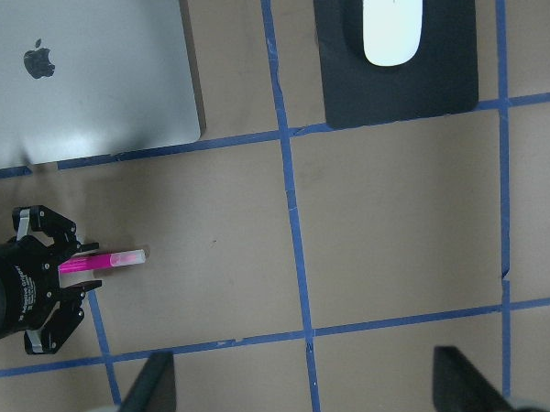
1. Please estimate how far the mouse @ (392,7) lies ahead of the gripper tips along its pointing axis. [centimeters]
27.5 centimeters
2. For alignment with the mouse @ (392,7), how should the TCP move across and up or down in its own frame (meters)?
0.105 meters to the right, 0.219 meters up
